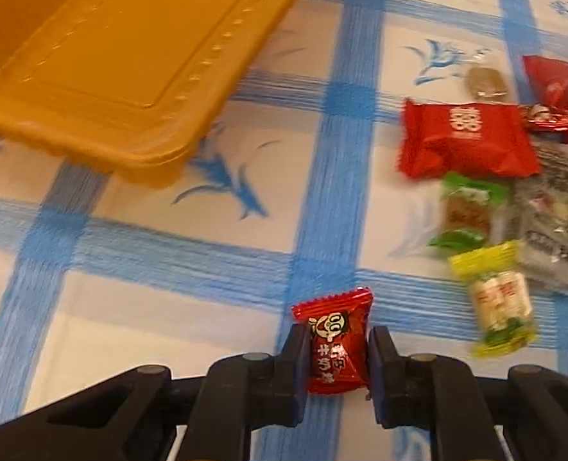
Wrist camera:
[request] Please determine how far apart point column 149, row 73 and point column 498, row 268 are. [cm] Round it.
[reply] 21 centimetres
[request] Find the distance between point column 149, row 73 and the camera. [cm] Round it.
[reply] 25 centimetres
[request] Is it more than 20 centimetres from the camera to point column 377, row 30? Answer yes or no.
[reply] Yes
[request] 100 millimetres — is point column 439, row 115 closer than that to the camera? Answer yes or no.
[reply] No
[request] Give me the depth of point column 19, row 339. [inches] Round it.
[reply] 7 inches
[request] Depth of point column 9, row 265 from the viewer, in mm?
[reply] 190 millimetres
